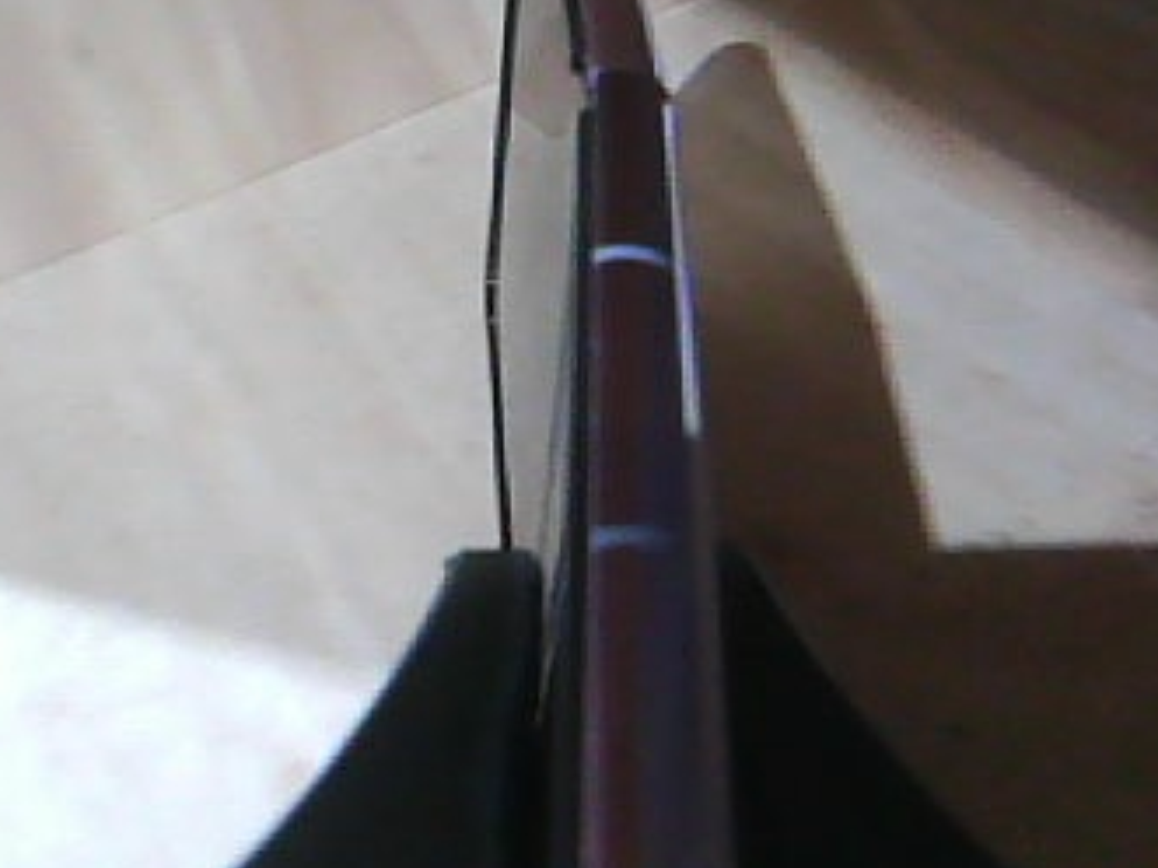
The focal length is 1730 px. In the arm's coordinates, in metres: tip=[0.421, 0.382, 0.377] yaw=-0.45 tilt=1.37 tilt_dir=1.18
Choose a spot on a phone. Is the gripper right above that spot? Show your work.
Phone: pixel (631, 516)
Going straight down, the gripper lands at: (606, 679)
Gap right in the image: about 0.008 m
Gap up in the image: about -0.016 m, ignoring height (the point only appears above the landing spot because of the viewpoint)
Image right, in the arm's axes = (cos(yaw), sin(yaw)) = (cos(-0.45), sin(-0.45)) = (0.900, -0.435)
Image up, in the arm's axes = (-sin(yaw), cos(yaw)) = (0.435, 0.900)
Move = gap right * image right + gap up * image up = 0.008 * (0.900, -0.435) + (-0.016) * (0.435, 0.900) = (0.000, -0.018) m
New position = tip + move = (0.421, 0.382) + (0.000, -0.018) = (0.421, 0.364) m
Length of the move = sqrt(0.000^2 + (-0.018)^2) = 0.018 m
Lined up (within 0.02 m)? 0.018 < 0.02, so yes
